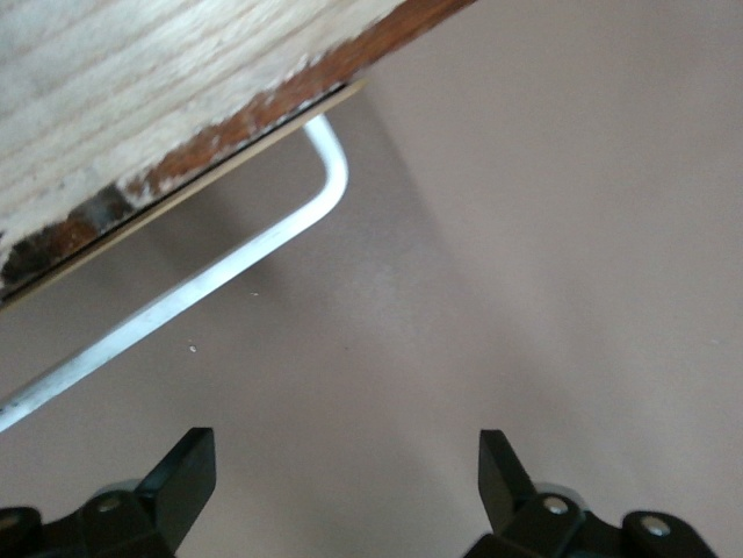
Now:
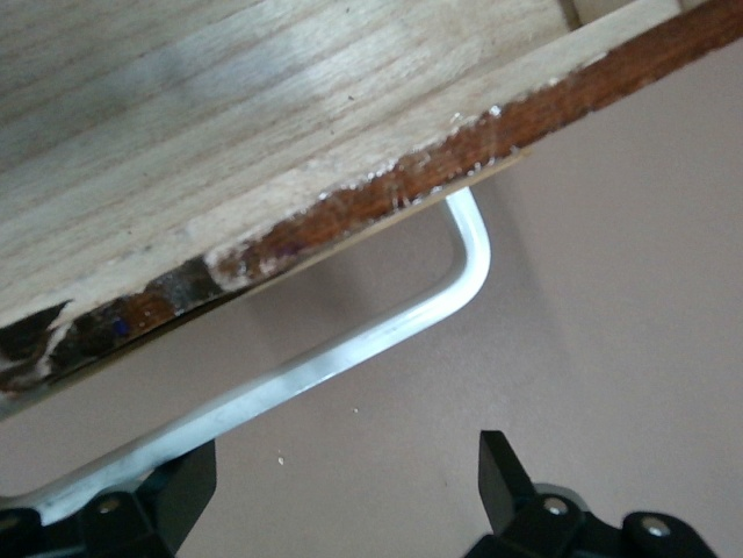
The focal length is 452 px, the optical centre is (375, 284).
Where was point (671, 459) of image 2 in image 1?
[530, 302]
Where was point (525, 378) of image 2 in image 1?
[403, 248]
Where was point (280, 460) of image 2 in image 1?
[192, 348]
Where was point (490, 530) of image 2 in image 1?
[389, 381]
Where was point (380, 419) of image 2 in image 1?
[279, 299]
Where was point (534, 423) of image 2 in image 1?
[416, 286]
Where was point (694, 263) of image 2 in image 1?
[536, 133]
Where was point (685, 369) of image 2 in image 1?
[535, 226]
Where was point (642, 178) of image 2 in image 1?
[486, 58]
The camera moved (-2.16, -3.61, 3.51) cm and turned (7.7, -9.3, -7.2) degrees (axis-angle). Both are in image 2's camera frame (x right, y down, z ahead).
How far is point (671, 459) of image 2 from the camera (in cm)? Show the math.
Match in image 1: (530, 302)
Lens distortion: small
With the camera's turn undone = (530, 302) rotated by (-7.7, 9.3, 7.2) degrees = (613, 393)
Shift in y = 393 − 459 = -66 px
Pixels from centre = 393 − 284 = 109 px
Depth = (focal length × move down − pixels from centre × move ahead) ÷ shift = (452 × (-3.61) − 109 × 3.51) ÷ (-66) = (-1631.72 − 382.59) ÷ (-66) = -2014.31 ÷ (-66) = 30.5 cm
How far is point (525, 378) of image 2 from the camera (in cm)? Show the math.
Match in image 1: (403, 248)
Lens distortion: small
With the camera's turn undone = (403, 248) rotated by (-7.7, 9.3, 7.2) degrees = (478, 317)
Shift in y = 317 − 378 = -61 px
Pixels from centre = 317 − 284 = 33 px
Depth = (focal length × move down − pixels from centre × move ahead) ÷ shift = (452 × (-3.61) − 33 × 3.51) ÷ (-61) = (-1631.72 − 115.83) ÷ (-61) = -1747.55 ÷ (-61) = 28.6 cm
